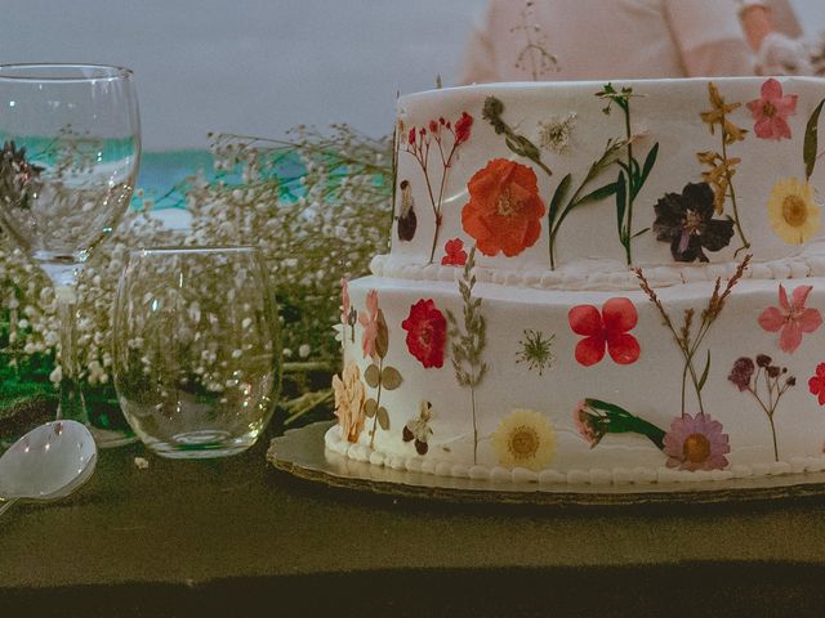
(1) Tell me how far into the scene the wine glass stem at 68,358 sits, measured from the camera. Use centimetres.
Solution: About 95 centimetres from the camera.
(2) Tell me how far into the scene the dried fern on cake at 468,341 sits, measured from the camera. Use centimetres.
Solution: About 82 centimetres from the camera.
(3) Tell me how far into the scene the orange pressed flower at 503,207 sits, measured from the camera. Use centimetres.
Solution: About 83 centimetres from the camera.
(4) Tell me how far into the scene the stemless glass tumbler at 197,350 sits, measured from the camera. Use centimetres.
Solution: About 84 centimetres from the camera.
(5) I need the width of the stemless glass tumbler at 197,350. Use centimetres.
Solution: 9 centimetres, roughly.
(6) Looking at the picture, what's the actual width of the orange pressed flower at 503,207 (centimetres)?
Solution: roughly 4 centimetres
